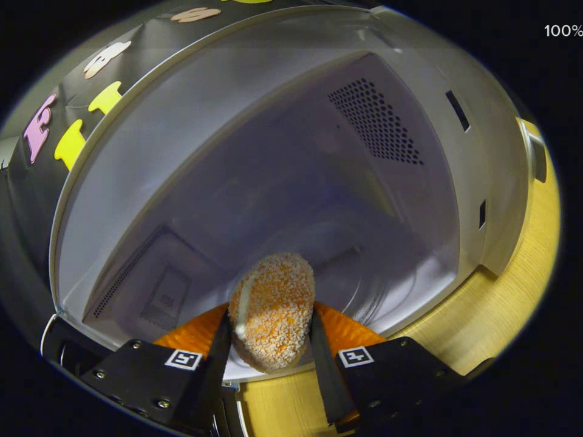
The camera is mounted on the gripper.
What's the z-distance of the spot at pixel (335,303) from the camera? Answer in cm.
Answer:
That's 18.2 cm.
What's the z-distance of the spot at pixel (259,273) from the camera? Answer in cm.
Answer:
That's 11.6 cm.
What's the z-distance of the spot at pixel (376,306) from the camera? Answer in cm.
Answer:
That's 15.3 cm.
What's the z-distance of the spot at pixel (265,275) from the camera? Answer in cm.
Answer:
That's 11.4 cm.
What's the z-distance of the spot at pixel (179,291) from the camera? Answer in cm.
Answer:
That's 24.0 cm.
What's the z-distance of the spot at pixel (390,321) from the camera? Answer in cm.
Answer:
That's 13.0 cm.
